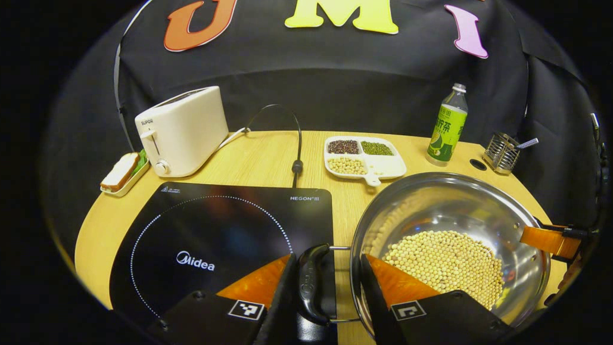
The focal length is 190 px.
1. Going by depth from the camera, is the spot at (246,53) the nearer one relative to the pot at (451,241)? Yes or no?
No.
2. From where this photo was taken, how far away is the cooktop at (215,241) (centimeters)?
Around 18.0 cm.
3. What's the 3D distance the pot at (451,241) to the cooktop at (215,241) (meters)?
~0.288 m
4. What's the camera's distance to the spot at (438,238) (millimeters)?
Depth: 187 mm.
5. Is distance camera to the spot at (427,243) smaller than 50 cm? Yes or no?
Yes.
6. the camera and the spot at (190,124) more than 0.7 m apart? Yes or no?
No.
